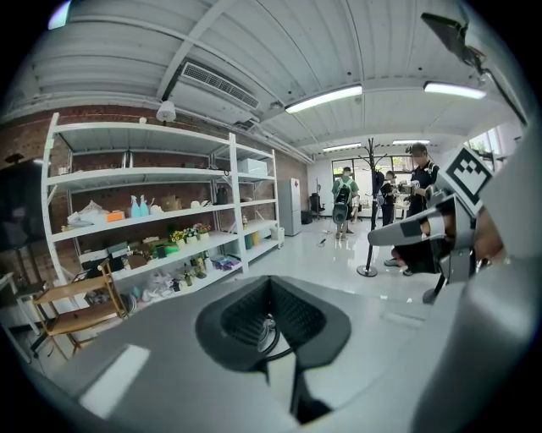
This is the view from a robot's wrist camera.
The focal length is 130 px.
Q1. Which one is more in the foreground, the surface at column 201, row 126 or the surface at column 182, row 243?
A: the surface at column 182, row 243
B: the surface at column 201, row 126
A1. A: the surface at column 182, row 243

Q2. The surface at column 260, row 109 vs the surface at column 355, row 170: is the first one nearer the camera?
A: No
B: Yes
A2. B: Yes

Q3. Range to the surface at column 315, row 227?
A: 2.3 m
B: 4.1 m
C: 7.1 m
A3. B: 4.1 m

